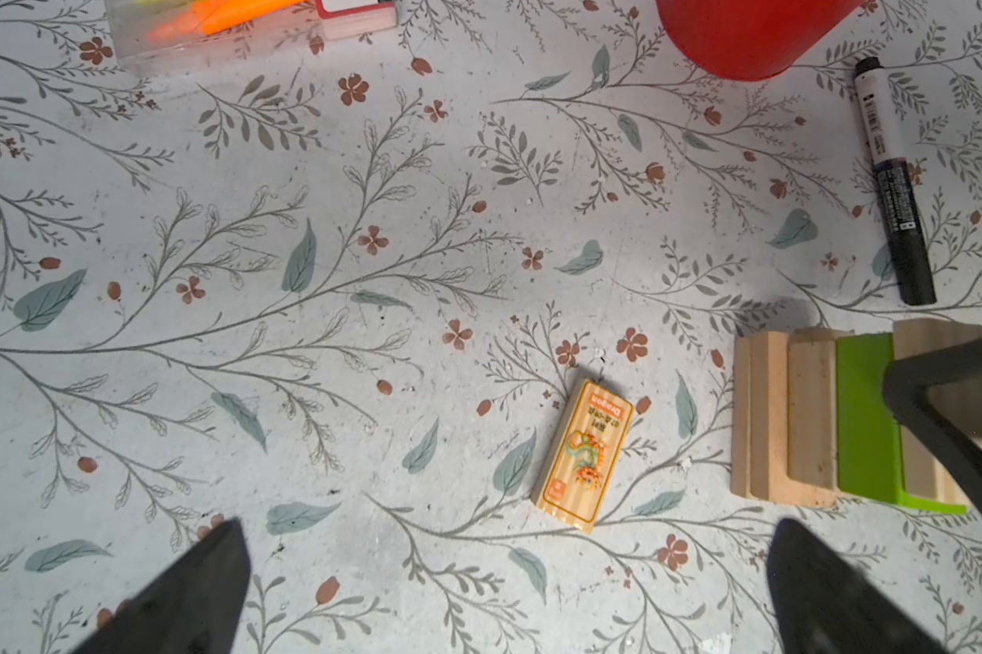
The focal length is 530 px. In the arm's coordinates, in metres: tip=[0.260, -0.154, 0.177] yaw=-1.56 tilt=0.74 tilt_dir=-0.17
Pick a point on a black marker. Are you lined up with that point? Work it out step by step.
Black marker: at (882, 126)
Going straight down, the gripper lands at: (447, 458)
Offset right in the image ≈ 0.258 m
Offset up in the image ≈ 0.173 m
Image right, in the arm's axes = (cos(yaw), sin(yaw)) = (cos(-1.56), sin(-1.56)) = (0.011, -1.000)
Image up, in the arm's axes = (-sin(yaw), cos(yaw)) = (1.000, 0.011)
Move = offset right × image right + offset up × image up = 0.258 × (0.011, -1.000) + 0.173 × (1.000, 0.011) = (0.176, -0.256) m
New position = tip + move = (0.260, -0.154) + (0.176, -0.256) = (0.436, -0.410) m
Length of the move = √(0.176² + (-0.256)²) = 0.311 m
Lined up (within 0.02 m)? 0.311 ≥ 0.02, so no
